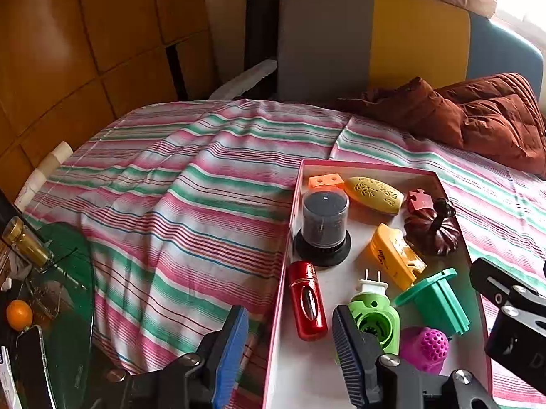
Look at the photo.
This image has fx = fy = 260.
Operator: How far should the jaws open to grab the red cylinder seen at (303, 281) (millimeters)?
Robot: 25 millimeters
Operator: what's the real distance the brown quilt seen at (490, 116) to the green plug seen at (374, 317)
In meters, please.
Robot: 0.542 meters
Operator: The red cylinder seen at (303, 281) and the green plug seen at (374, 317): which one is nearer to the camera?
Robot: The green plug
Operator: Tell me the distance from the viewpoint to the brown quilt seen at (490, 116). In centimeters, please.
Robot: 38.0 centimeters
